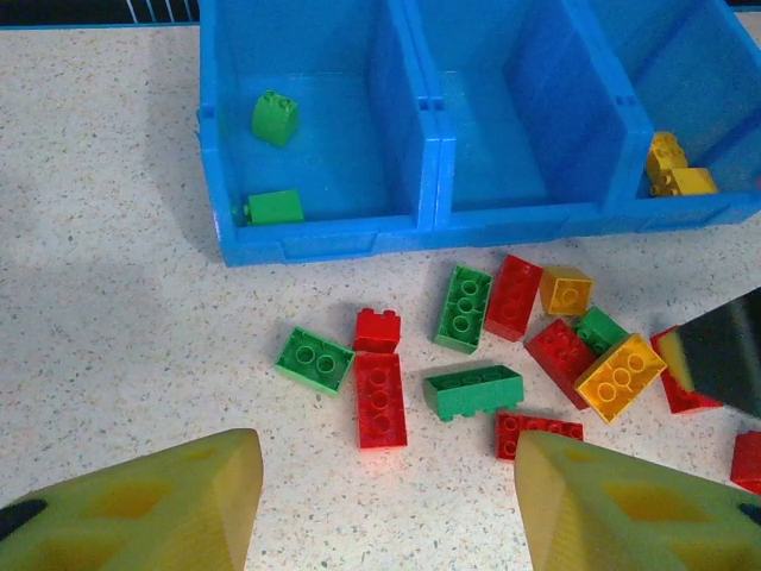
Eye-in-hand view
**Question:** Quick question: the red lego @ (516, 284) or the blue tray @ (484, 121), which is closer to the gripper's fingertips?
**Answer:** the red lego

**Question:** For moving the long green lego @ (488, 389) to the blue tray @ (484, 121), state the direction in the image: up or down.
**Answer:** up

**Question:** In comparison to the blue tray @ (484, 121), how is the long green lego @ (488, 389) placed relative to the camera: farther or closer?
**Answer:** closer

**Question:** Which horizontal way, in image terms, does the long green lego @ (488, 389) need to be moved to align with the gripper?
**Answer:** left

